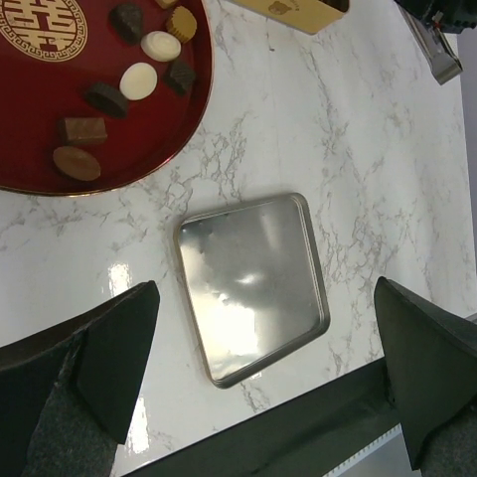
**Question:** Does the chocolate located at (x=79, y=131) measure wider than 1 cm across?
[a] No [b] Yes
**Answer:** [b]

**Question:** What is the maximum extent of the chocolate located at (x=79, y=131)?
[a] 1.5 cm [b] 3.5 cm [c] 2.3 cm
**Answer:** [b]

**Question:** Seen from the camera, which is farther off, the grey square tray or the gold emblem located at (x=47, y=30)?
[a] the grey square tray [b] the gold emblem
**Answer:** [a]

